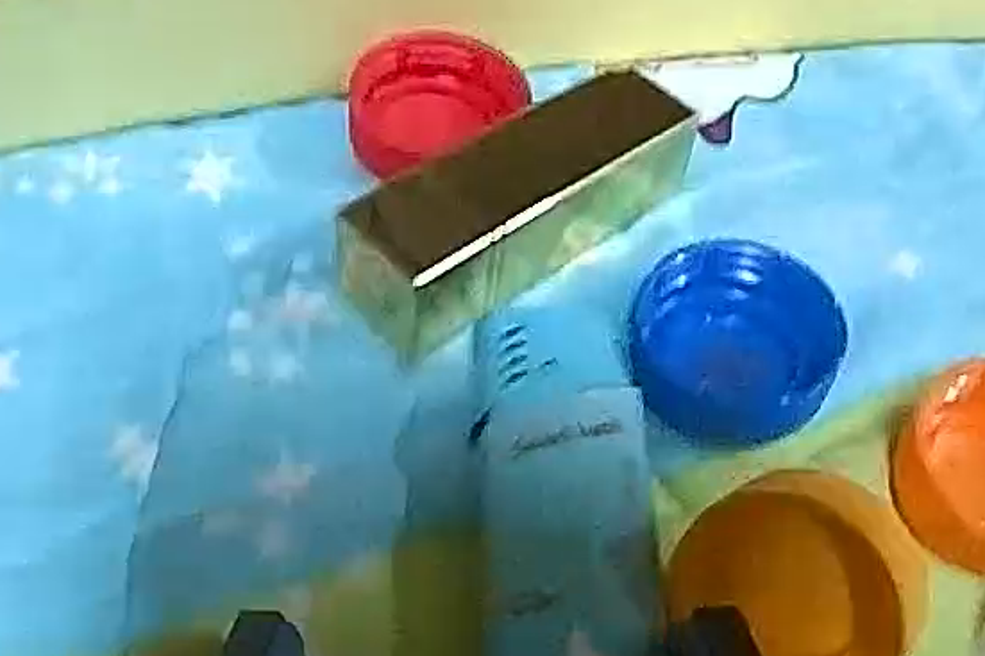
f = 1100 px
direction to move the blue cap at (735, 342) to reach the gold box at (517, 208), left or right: left
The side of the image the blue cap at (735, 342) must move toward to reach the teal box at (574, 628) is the left.
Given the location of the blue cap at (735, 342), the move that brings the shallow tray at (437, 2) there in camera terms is 5 centimeters right, 6 centimeters down and 2 centimeters back.
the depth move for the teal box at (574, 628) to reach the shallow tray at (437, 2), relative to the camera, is farther
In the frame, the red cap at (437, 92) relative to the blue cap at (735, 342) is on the left.
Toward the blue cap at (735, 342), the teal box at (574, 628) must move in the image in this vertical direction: up.
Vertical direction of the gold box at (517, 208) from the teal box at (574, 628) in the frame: up
